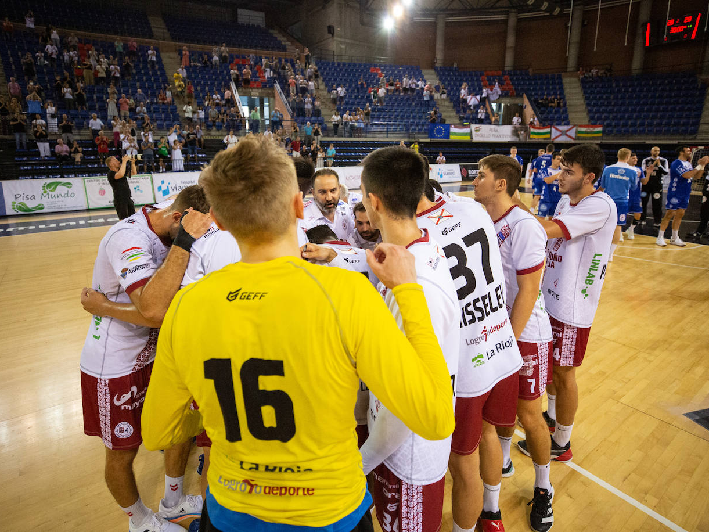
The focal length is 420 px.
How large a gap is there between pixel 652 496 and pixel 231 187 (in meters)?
3.51

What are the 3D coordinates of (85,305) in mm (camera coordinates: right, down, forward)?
(-1455, 212, 2255)

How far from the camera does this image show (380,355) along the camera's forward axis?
1.07 meters

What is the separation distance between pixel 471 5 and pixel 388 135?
561 inches

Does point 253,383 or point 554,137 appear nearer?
point 253,383

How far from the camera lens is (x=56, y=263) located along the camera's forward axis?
829 centimetres

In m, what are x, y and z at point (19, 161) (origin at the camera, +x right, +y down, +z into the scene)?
(-11.73, -3.64, 14.59)

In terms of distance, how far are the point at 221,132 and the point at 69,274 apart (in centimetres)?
1441

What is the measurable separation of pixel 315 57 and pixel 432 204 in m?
31.6

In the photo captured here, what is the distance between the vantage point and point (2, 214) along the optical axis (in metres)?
12.9

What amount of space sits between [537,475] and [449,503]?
634 millimetres

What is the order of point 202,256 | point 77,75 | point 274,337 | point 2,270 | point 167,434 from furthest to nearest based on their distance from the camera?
point 77,75 → point 2,270 → point 202,256 → point 167,434 → point 274,337

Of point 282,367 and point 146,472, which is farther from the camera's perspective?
point 146,472

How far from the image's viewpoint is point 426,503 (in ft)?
5.83

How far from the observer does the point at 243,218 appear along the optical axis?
45.7 inches

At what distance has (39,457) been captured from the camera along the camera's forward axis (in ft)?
10.9

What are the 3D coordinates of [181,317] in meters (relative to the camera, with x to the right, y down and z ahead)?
(-0.50, 0.15, 1.20)

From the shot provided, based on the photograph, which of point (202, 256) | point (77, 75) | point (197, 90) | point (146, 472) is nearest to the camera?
point (202, 256)

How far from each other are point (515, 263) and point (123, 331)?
2.35 metres

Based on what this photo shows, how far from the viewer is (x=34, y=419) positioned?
379cm

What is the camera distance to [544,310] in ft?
9.60

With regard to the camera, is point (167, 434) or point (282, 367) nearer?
point (282, 367)

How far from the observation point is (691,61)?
81.2ft
